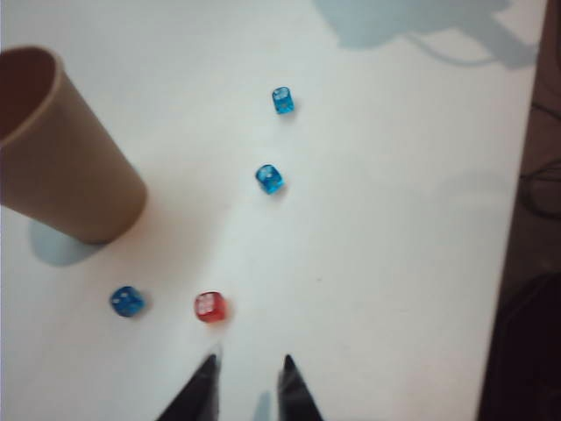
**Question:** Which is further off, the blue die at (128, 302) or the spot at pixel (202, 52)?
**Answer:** The spot at pixel (202, 52)

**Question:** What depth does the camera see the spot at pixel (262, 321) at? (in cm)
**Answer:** Around 19.3 cm

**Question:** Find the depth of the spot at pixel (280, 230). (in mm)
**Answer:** Around 216 mm

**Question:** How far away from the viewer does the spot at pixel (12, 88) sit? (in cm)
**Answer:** Around 20.4 cm

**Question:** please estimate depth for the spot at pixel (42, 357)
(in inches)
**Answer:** Around 8.3 in

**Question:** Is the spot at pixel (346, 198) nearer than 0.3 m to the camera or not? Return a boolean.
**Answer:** True

